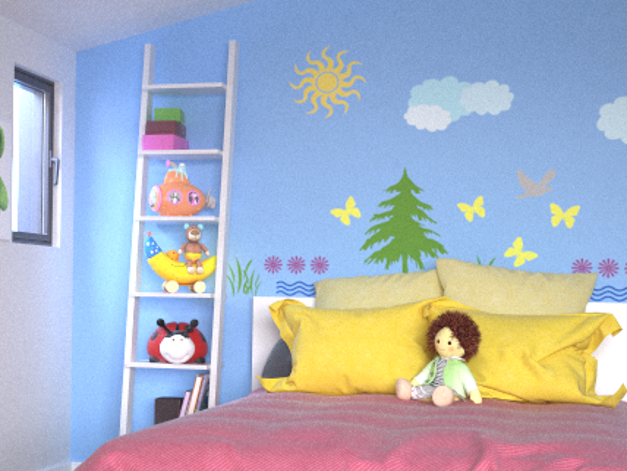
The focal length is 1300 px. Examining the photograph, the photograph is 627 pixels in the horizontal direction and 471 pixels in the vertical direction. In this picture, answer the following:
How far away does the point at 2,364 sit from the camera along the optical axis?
4811 millimetres

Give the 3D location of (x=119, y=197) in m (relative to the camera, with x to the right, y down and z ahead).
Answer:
(-0.83, -0.16, 5.52)

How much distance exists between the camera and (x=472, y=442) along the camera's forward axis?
3.30 m

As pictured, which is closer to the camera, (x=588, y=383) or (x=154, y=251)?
(x=588, y=383)

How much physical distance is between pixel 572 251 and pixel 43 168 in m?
2.16

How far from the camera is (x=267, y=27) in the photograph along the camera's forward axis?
214 inches

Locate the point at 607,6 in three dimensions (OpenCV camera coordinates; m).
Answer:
(1.11, -0.86, 5.18)

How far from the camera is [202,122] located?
5.46 meters

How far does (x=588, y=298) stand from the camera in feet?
16.2

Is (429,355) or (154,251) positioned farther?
(154,251)

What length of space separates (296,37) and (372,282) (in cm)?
109

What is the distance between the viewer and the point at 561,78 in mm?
5201

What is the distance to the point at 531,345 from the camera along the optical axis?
14.6 feet

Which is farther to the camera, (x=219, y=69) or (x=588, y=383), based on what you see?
(x=219, y=69)

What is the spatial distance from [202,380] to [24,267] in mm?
832

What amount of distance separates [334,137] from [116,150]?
94cm

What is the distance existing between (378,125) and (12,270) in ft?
5.18

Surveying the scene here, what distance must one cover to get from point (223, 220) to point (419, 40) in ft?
3.47

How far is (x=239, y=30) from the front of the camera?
5.45 metres

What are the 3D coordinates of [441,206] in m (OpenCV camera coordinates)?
(0.50, -0.11, 5.26)

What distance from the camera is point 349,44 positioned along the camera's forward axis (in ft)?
17.6

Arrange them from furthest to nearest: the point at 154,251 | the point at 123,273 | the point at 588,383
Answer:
the point at 123,273 > the point at 154,251 > the point at 588,383

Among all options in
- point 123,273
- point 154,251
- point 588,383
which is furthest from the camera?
point 123,273
